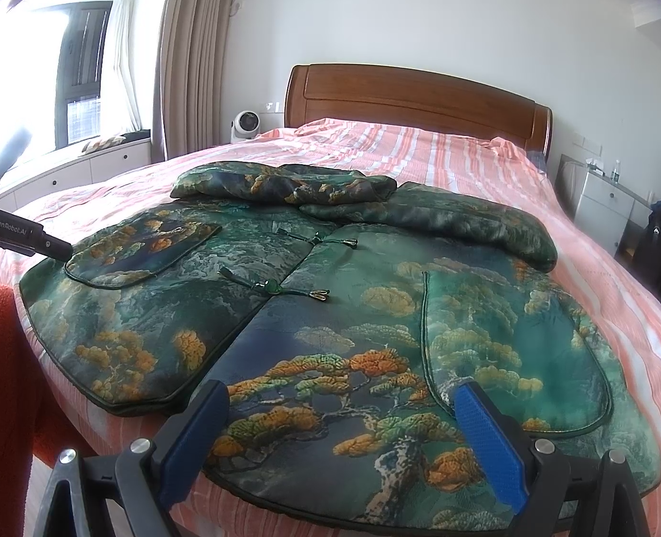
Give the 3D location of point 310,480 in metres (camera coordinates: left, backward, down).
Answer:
(0.008, -0.086, 0.076)

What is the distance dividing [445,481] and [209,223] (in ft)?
0.97

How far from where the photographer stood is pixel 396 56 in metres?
1.65

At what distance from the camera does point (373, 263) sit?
0.23 m

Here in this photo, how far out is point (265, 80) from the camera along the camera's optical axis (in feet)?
6.65

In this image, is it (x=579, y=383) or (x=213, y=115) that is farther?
(x=213, y=115)

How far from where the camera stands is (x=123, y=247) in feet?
0.81

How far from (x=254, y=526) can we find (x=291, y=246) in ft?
0.70

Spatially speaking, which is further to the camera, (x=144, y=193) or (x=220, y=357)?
(x=144, y=193)

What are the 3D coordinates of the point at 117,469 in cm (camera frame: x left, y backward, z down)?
(5.6, -4.7, 4.9)

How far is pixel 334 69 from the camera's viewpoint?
68.05 inches

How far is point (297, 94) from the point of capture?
1870 millimetres

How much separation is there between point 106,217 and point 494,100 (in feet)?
6.74

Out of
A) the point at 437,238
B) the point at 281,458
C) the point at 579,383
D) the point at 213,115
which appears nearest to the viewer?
the point at 281,458

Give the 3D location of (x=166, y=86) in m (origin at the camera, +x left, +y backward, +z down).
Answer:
(1.221, -1.629, -1.397)

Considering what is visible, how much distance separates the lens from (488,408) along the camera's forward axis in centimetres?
8.2

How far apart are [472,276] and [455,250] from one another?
0.06 m

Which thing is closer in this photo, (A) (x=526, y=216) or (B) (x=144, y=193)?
(A) (x=526, y=216)

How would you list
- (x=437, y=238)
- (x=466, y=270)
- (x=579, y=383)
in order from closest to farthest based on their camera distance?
(x=579, y=383) < (x=466, y=270) < (x=437, y=238)

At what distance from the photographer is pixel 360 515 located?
0.07 meters

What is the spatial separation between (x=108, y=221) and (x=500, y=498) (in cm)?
54.1

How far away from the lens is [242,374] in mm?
126

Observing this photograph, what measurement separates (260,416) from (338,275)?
0.13m
